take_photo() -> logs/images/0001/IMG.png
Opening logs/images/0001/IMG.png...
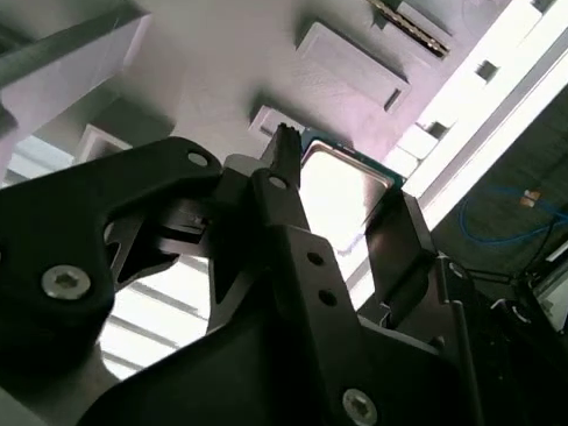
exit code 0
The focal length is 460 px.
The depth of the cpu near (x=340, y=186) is 6.1 inches.
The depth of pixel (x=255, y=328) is 3.1 inches.
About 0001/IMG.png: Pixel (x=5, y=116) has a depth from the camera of 4.6 inches.
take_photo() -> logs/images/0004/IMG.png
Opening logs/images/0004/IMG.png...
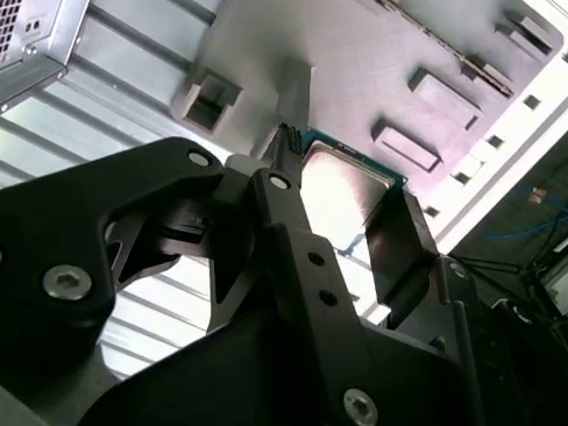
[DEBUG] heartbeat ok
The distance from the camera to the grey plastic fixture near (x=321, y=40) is 12.8 inches.
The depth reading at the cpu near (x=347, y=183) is 5.9 inches.
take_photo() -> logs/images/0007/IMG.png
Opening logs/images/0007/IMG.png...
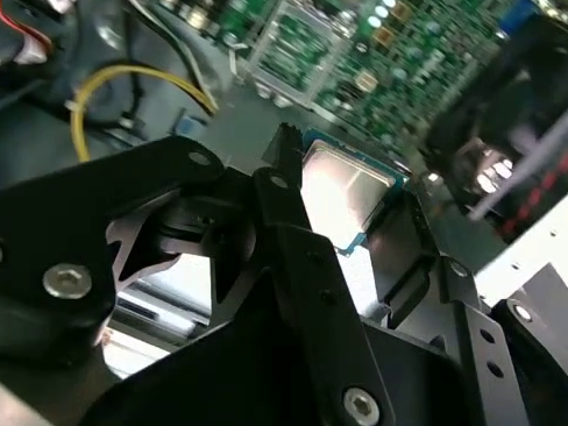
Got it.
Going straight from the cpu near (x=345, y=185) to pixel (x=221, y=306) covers 2.6 inches.
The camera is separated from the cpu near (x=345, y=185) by 6.0 inches.
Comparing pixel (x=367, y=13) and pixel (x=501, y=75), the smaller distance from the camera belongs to pixel (x=501, y=75).
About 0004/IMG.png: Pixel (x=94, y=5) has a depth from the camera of 13.0 inches.
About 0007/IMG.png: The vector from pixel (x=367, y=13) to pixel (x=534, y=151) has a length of 6.2 inches.
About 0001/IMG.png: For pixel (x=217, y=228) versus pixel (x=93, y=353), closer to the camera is pixel (x=93, y=353).
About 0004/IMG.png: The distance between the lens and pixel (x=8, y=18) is 10.4 inches.
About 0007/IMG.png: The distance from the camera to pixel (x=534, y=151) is 7.4 inches.
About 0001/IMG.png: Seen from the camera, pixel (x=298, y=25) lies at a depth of 8.7 inches.
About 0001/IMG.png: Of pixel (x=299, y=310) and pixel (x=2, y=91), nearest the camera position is pixel (x=299, y=310).
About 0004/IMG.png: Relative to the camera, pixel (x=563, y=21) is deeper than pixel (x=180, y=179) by 8.3 inches.
